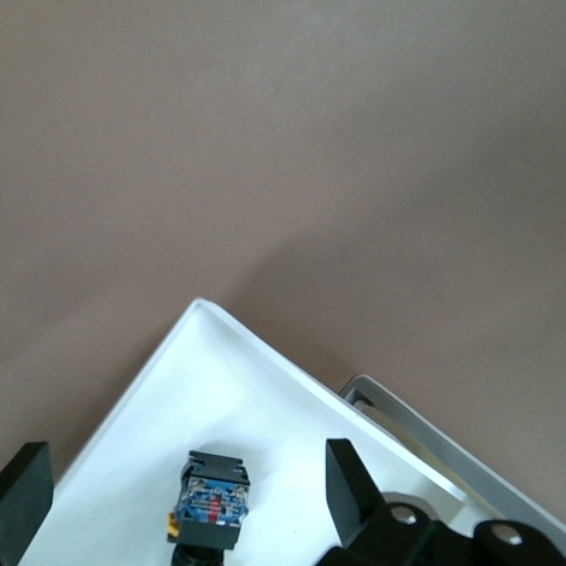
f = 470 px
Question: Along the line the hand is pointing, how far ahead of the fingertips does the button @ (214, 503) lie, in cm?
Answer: 7.9

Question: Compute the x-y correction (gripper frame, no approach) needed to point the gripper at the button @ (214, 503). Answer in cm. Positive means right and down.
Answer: [0.9, 7.2]

